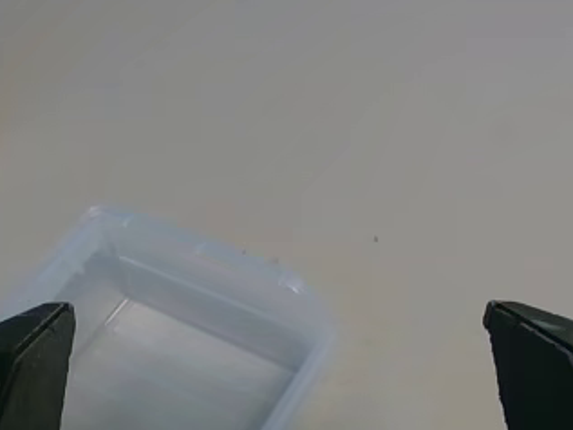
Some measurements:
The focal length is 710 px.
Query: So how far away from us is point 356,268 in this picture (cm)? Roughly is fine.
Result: 30
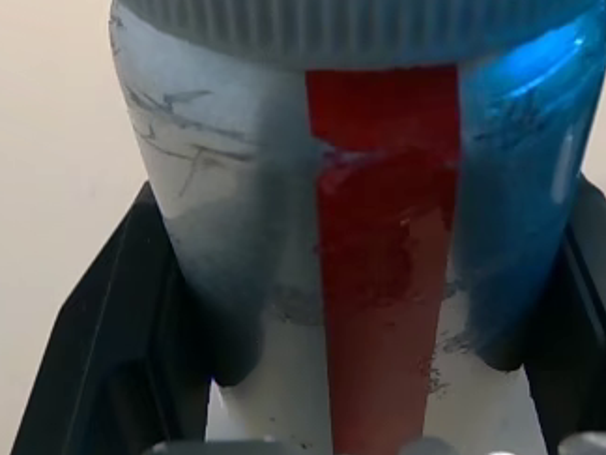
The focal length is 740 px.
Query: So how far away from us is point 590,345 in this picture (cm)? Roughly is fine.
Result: 9
